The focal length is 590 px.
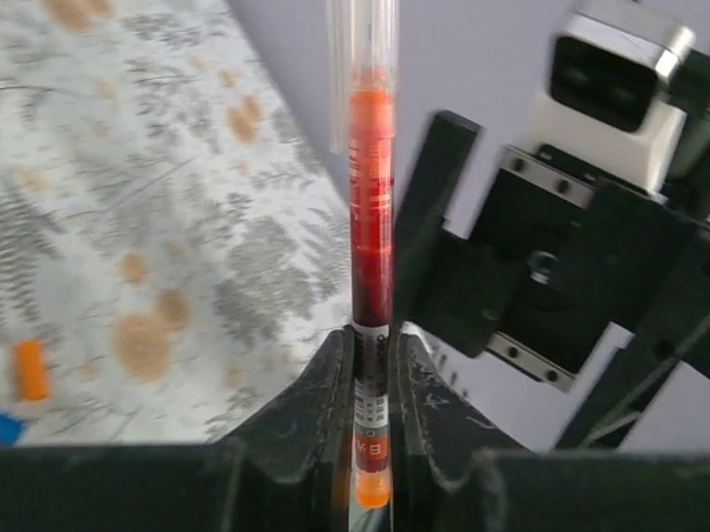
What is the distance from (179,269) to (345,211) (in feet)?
0.967

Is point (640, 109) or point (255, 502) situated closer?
point (255, 502)

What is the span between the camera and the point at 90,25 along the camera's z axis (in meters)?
0.469

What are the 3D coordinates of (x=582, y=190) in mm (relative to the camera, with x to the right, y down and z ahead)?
(90, -30, 230)

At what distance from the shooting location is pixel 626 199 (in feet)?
0.713

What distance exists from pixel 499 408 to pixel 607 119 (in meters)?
0.626

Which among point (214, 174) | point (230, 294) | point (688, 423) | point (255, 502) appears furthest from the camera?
point (688, 423)

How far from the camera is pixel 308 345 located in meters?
0.539

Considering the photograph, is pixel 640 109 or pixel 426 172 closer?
pixel 640 109

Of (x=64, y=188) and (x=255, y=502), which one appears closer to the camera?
(x=255, y=502)

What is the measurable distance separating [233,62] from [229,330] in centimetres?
31.2

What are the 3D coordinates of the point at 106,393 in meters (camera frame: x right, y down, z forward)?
(-0.145, 0.075, 0.354)

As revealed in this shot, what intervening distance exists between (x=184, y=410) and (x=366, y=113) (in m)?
0.323

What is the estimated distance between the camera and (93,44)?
1.524 feet

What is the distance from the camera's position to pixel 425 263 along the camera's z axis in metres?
0.256

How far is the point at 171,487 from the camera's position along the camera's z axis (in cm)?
3.3

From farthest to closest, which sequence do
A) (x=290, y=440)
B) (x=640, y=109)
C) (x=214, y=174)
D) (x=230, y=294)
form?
(x=214, y=174) → (x=230, y=294) → (x=640, y=109) → (x=290, y=440)

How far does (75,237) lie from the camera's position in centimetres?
38.0

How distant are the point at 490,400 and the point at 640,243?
603 mm

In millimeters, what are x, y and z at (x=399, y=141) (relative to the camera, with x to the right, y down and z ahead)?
(52, -145, 690)

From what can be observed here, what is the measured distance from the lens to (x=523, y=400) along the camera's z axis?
77.4 centimetres

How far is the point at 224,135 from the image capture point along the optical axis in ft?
1.843

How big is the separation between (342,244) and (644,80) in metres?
0.482
